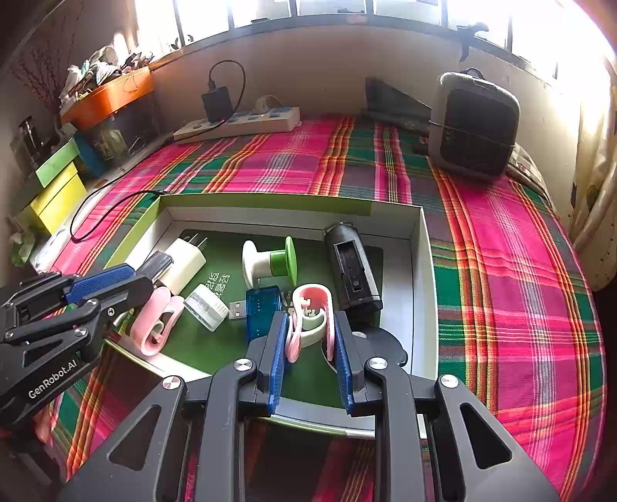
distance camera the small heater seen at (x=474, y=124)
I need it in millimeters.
Roughly 188 mm.

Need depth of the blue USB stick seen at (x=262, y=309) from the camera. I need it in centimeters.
Roughly 13.8 cm.

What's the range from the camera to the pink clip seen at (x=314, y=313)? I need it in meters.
Roughly 0.132 m.

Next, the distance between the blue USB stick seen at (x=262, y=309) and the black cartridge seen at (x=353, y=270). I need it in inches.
Roughly 2.3 in.

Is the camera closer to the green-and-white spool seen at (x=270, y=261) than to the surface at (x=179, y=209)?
Yes.

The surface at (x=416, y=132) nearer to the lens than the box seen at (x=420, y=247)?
No.

